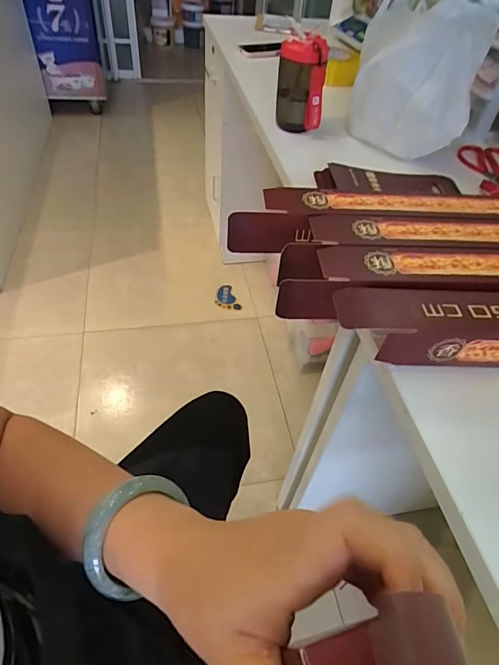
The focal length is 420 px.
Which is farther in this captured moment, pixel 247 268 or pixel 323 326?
pixel 247 268

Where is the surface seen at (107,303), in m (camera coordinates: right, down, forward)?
(-0.536, -0.111, 1.572)

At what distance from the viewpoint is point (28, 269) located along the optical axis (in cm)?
177.2

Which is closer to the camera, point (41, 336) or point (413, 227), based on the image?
point (413, 227)

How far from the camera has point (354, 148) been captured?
2.770 ft

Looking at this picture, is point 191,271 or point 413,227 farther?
point 191,271

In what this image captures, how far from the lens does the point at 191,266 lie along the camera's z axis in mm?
1805

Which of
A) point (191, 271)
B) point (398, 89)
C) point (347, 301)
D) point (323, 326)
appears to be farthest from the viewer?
point (191, 271)

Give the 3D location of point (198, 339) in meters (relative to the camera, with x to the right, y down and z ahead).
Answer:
(-0.184, 0.027, 1.508)

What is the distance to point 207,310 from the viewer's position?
1607 millimetres

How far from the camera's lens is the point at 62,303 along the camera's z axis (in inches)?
59.77

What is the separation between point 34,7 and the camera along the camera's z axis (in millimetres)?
2027

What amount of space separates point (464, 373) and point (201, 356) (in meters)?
1.083

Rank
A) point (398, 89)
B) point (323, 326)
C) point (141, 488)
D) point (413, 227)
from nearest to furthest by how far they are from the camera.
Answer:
point (141, 488) → point (413, 227) → point (398, 89) → point (323, 326)

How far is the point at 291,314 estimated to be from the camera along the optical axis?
47.7 cm

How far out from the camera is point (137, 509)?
248mm

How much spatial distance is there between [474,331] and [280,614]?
343 millimetres

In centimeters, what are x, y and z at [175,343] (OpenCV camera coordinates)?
(-26.3, 3.8, 147.8)

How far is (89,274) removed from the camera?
1.635 meters

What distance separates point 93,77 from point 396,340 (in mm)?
2679

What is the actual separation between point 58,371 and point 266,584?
4.457 ft

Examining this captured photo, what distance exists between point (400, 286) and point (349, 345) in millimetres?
122

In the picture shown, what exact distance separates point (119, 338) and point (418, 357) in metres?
1.210
